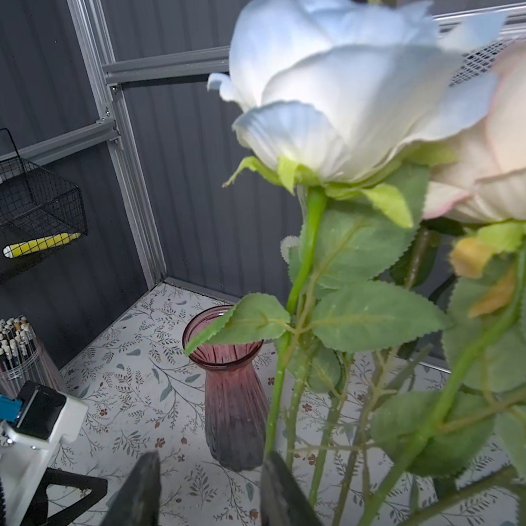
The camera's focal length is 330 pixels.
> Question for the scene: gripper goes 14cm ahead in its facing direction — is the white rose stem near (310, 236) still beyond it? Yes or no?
No.
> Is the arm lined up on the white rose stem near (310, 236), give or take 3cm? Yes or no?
No.
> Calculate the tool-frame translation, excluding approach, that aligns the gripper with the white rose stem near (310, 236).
Right by 4.3cm / up by 3.7cm.
